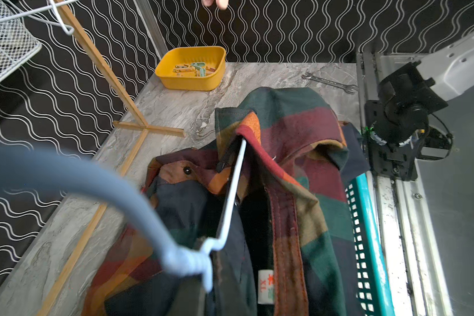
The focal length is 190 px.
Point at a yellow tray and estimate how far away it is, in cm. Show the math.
Pixel: (191, 82)
Opposite edges: (155, 68), (225, 68)
Apparent size = 225 - 155 = 70 px
Physical size ≈ 25.5 cm
Depth = focal length × physical size / apparent size = 190 × 25.5 / 70 = 69.2 cm
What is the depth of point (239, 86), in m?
0.632
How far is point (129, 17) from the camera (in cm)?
68.6
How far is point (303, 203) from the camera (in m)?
0.164
